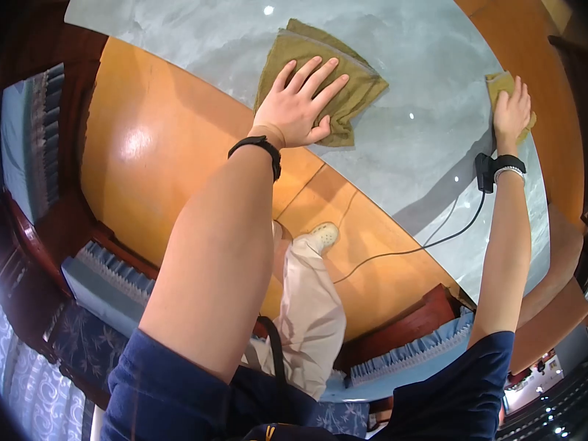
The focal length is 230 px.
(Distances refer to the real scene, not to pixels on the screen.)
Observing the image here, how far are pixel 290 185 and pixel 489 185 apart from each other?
689 mm

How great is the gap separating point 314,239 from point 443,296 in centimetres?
97.0

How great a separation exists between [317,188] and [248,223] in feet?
2.520

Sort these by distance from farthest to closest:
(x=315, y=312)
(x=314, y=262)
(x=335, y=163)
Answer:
1. (x=314, y=262)
2. (x=315, y=312)
3. (x=335, y=163)

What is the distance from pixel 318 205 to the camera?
3.035 feet

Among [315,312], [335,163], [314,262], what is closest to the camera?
[335,163]

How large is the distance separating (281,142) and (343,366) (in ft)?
5.489

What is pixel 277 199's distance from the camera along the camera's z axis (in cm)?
90.9

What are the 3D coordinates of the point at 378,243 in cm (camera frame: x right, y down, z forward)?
(40.4, 11.1, 102.9)

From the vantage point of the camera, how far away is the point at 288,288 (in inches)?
32.87

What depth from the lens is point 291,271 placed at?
877 mm

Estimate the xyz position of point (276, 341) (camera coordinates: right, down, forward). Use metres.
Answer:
(-0.046, 0.298, 0.502)

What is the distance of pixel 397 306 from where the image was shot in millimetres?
1340

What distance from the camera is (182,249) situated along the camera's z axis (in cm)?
10.5

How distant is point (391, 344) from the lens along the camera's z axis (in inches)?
50.10

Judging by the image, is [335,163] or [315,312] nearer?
[335,163]

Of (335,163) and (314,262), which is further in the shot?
(314,262)

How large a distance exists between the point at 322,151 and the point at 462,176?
0.910ft

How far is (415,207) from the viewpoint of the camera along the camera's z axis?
0.391 metres

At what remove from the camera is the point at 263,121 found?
0.300 metres

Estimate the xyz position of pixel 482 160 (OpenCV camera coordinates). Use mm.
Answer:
(329, -110, 284)

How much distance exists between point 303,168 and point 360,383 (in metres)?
1.456
